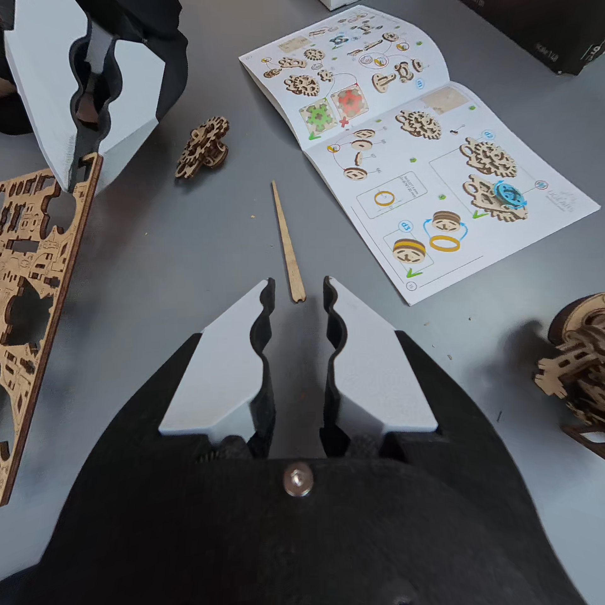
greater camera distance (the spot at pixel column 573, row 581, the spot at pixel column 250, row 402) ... spot at pixel column 573, row 581
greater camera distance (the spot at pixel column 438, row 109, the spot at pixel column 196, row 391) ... spot at pixel column 438, row 109
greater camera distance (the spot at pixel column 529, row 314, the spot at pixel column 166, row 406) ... spot at pixel column 529, row 314
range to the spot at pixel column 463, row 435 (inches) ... 2.4
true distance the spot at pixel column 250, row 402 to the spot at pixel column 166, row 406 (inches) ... 0.9
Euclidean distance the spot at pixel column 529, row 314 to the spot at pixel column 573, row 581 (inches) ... 4.8
